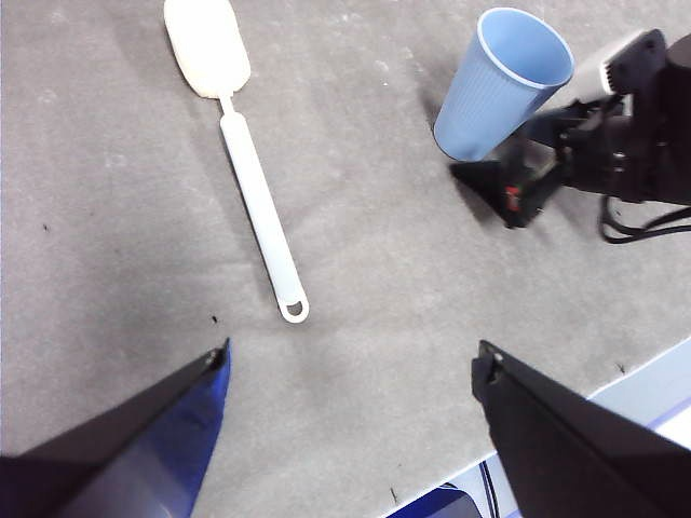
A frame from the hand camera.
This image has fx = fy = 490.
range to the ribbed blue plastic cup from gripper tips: 13.5 inches.
